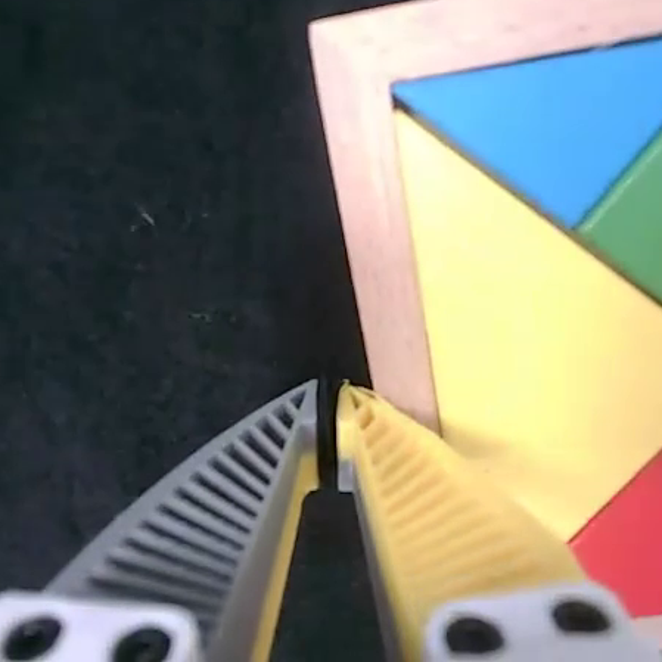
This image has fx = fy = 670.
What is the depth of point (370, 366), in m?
0.115
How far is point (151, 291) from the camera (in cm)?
11.2
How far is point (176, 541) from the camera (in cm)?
8.7
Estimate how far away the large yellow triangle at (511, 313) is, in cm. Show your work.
Actual size ≈ 3.5 cm
Edges: (438, 407), (569, 239)
Apparent size = √((569 - 438)² + (407 - 239)²) = 213 px
Distance from the camera = focal length × actual size / apparent size = 670 × 3.5 / 213 = 11.0 cm
